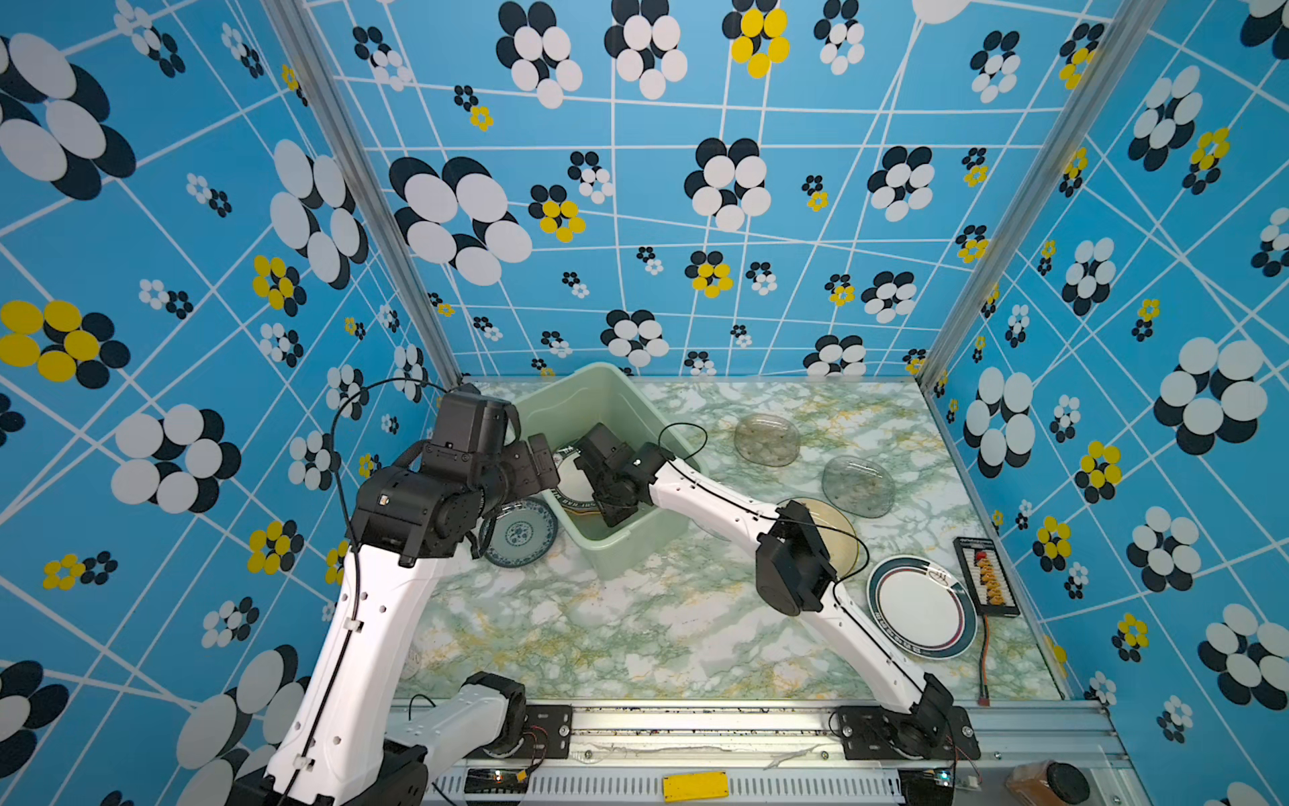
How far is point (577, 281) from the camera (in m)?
1.067
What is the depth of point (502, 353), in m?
1.211
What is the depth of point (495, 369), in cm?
125.5
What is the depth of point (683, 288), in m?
1.076
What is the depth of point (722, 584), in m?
0.902
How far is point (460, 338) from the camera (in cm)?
117.1
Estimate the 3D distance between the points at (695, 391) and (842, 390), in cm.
35.8
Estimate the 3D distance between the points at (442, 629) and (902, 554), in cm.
84.4
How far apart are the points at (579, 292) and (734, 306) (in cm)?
34.7
